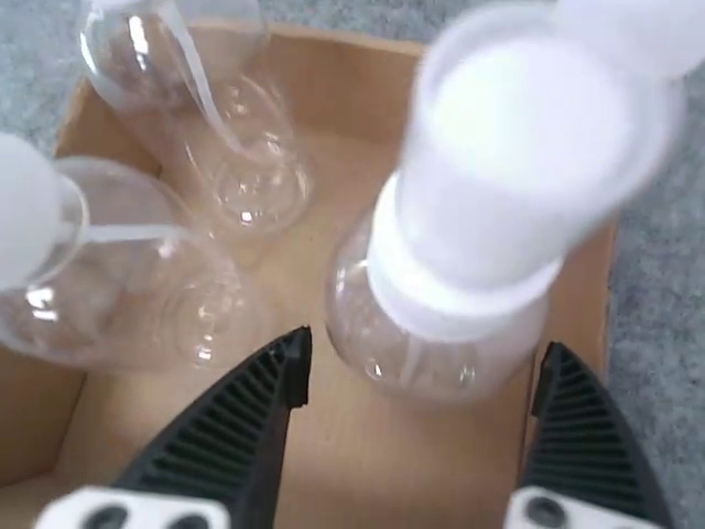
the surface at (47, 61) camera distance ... 23.5 cm.
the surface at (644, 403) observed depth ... 17.2 cm.
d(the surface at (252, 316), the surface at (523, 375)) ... 10.4 cm.
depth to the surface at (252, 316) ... 19.0 cm.
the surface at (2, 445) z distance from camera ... 16.1 cm.
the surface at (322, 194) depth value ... 20.7 cm.
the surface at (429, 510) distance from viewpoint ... 17.2 cm.
